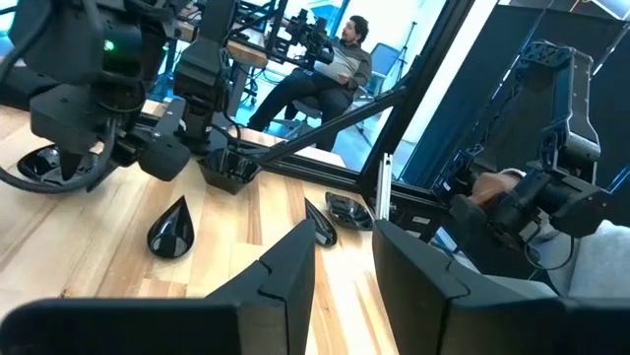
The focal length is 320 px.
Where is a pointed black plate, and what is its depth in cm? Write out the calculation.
Pixel: (171, 232)
Edge pixels: (154, 253), (190, 217)
Span in pixels = √((190 - 154)² + (253 - 217)²) = 51 px
Physical span ≈ 5.8 cm
Distance = focal length × physical span / span in pixels = 320 × 5.8 / 51 = 36.4 cm
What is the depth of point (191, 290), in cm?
33.5
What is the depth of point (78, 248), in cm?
32.6
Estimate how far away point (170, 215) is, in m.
0.386
